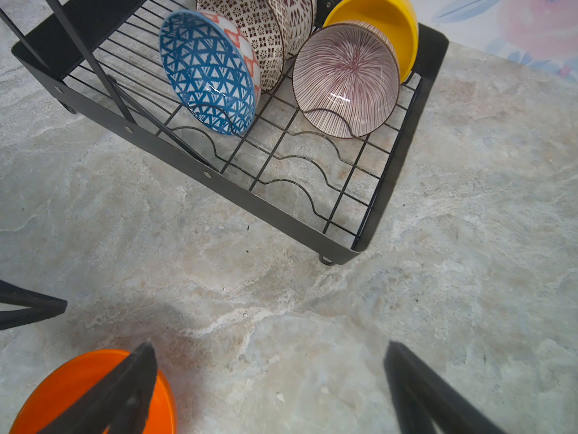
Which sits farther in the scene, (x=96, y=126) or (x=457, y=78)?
(x=457, y=78)

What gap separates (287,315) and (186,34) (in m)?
0.28

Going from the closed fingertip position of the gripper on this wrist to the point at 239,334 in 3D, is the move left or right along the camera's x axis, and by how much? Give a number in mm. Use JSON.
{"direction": "left", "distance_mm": 42}

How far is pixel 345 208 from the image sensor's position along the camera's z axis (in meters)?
0.29

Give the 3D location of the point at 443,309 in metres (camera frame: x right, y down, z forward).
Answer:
(0.162, 0.091, 0.269)

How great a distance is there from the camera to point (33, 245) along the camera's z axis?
0.24 metres

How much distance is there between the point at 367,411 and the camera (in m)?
0.23

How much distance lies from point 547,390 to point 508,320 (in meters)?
0.06

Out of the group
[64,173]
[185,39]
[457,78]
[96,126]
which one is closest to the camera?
[185,39]

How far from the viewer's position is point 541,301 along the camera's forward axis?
0.28m

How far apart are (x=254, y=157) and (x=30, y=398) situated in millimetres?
276

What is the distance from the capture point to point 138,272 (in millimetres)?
245

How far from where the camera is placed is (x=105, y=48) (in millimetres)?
334

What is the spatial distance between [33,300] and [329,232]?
26.7cm

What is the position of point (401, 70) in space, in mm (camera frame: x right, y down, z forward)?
(126, -155, 285)

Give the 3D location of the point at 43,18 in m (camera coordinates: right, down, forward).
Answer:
(-0.373, -0.284, 0.341)

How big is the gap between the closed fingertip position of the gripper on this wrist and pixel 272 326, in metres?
0.16

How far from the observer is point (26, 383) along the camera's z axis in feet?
0.67

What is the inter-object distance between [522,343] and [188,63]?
1.484 feet

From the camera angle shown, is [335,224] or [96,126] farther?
[96,126]

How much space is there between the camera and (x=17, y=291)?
162 millimetres

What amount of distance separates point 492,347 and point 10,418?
0.46m

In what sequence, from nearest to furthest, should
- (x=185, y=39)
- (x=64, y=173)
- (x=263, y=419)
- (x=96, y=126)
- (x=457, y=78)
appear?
1. (x=263, y=419)
2. (x=185, y=39)
3. (x=64, y=173)
4. (x=96, y=126)
5. (x=457, y=78)

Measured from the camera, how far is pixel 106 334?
0.22 meters

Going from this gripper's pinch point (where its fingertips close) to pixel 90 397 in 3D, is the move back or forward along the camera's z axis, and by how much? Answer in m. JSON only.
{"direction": "back", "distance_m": 0.034}

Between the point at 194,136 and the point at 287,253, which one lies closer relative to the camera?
the point at 287,253

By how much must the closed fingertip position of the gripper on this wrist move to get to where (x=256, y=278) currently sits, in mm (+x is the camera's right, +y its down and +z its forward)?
(-28, 11, 163)
